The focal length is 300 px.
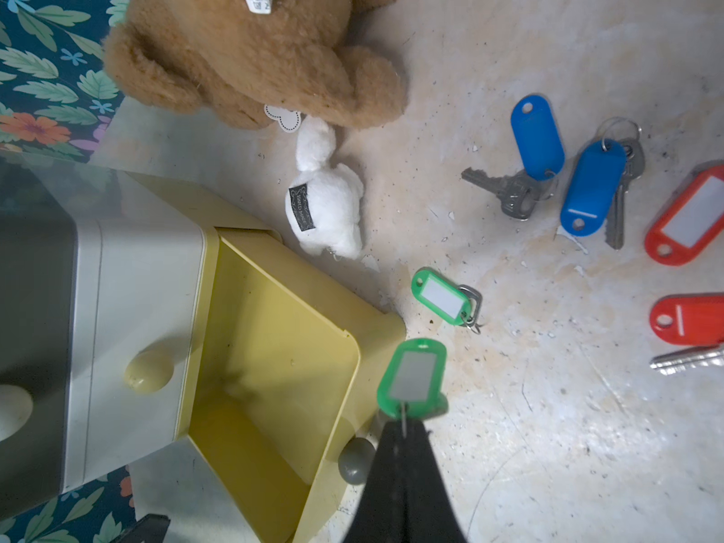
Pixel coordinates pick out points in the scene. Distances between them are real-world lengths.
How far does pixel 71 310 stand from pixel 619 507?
33.9 cm

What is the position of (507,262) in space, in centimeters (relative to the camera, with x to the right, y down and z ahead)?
(9.3, -0.5, 18.4)

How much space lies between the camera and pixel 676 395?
0.137 meters

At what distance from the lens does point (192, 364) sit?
0.942ft

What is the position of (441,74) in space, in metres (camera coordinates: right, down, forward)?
(0.056, -0.128, 0.204)

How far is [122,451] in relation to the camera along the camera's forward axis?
0.891 ft

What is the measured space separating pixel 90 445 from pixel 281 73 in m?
0.279

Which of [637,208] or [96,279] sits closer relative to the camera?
[637,208]

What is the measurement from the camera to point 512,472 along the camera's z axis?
0.190 meters

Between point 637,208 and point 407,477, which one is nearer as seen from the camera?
point 407,477

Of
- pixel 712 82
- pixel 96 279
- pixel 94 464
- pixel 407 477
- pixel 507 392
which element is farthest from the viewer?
pixel 94 464

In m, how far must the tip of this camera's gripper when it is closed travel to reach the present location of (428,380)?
0.021

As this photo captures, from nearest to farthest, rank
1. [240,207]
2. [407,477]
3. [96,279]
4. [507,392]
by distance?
[407,477] → [507,392] → [96,279] → [240,207]

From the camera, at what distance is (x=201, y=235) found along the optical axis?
0.829ft

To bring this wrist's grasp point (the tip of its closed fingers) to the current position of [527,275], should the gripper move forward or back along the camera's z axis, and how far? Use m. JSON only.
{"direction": "forward", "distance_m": 0.081}

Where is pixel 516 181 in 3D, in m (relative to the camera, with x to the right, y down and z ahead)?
(0.095, -0.051, 0.175)

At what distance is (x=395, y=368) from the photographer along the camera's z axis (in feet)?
0.361

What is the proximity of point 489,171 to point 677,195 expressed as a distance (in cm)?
9.4

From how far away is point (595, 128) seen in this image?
0.152m

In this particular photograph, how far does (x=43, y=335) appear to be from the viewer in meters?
0.205

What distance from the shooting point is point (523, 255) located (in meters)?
0.178

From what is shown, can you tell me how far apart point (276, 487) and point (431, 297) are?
0.739 feet

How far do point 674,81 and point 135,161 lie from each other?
67.4cm

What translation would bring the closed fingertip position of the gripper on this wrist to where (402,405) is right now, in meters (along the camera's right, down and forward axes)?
(0.002, -0.008, 0.004)

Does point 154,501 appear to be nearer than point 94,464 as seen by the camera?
No

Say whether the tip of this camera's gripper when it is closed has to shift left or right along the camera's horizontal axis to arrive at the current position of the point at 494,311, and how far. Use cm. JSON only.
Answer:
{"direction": "right", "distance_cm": 7.6}
